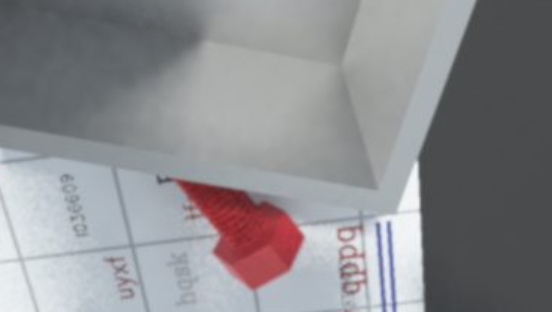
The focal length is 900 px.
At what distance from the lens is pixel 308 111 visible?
30.6cm

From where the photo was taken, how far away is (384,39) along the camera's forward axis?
0.965 feet

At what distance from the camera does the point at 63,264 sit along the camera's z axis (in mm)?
390

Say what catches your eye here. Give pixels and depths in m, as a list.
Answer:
- bolt (246, 233): 0.357 m

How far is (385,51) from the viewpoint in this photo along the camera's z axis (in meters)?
0.290
